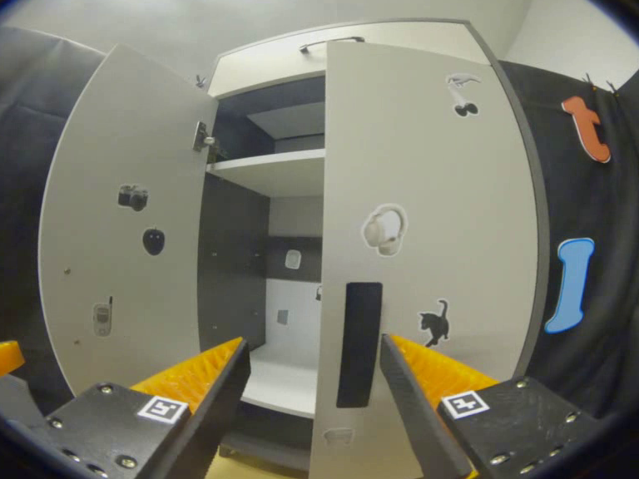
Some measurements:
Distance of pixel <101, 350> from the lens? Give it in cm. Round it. 21 cm.
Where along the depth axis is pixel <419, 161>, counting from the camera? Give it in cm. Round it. 26 cm.
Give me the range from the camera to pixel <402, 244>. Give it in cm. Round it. 25 cm.
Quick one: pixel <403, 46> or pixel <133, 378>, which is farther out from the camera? Pixel <403, 46>.
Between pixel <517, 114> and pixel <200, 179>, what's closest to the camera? Pixel <517, 114>.
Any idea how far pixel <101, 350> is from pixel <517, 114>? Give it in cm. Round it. 64 cm.
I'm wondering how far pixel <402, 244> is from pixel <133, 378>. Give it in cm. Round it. 40 cm.
